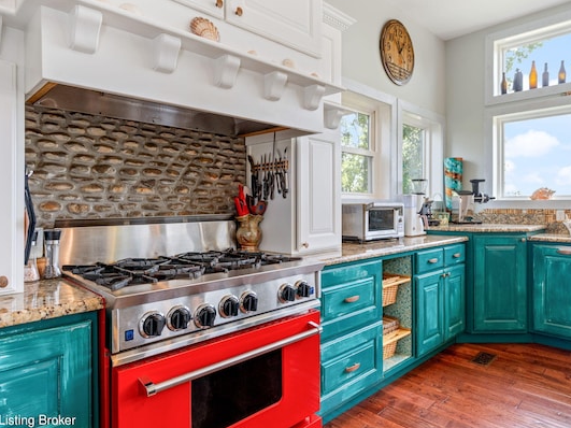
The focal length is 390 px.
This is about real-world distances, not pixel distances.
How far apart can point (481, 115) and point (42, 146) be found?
3992mm

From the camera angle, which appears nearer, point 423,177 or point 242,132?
point 242,132

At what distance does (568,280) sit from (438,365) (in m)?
1.26

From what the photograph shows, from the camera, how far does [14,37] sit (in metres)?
1.34

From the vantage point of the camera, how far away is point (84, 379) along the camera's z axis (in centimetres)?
118

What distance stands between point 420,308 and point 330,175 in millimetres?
1151

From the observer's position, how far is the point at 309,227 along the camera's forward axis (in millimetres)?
2185

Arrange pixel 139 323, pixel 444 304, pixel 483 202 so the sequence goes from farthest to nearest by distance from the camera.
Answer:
pixel 483 202 > pixel 444 304 > pixel 139 323

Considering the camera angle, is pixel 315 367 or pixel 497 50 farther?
pixel 497 50

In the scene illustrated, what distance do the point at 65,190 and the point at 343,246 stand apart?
5.33ft

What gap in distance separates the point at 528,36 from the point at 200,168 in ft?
12.1

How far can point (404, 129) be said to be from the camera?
3924 millimetres

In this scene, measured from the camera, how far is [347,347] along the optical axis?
2098mm

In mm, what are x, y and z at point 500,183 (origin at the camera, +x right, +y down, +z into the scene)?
(2262, -322, 4002)

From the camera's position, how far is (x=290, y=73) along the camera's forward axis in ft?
5.87

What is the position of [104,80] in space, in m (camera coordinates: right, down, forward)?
(-0.61, -0.45, 1.33)

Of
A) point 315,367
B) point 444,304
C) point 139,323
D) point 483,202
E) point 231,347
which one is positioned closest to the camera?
point 139,323

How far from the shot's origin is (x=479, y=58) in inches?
159

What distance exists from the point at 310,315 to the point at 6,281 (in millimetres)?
1151

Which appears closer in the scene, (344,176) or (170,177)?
(170,177)

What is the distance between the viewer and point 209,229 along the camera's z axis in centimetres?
212

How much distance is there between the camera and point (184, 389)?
130 cm

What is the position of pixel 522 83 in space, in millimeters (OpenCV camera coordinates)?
(2384, -1316, 3821)
